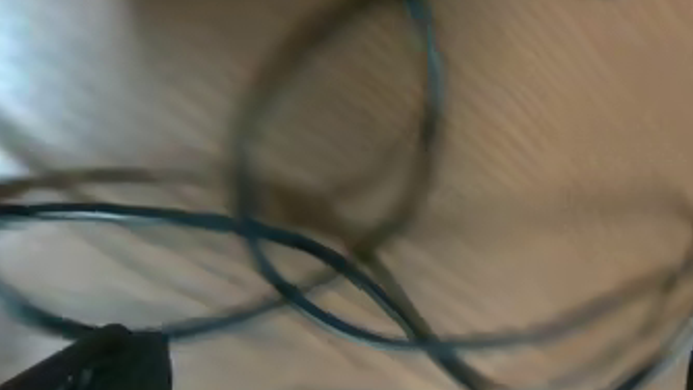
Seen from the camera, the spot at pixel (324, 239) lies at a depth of 22 centimetres.
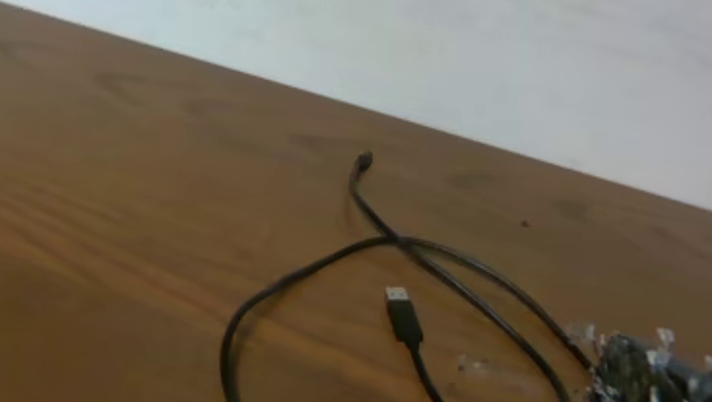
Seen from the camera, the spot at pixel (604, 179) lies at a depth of 61 centimetres.
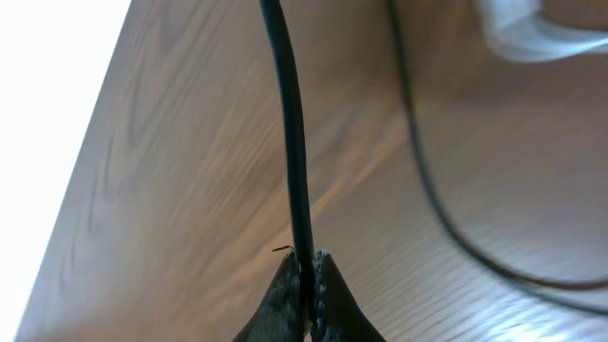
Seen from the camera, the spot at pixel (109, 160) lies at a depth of 42 centimetres.
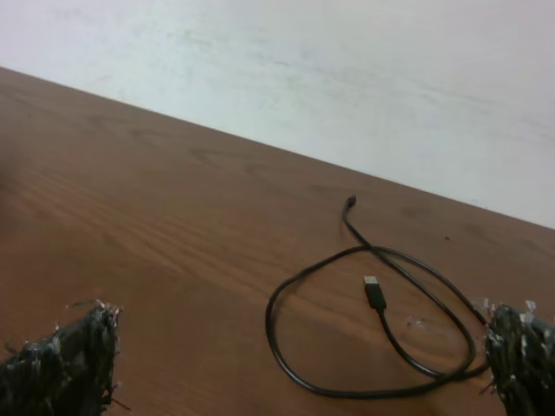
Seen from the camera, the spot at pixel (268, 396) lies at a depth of 26 centimetres.
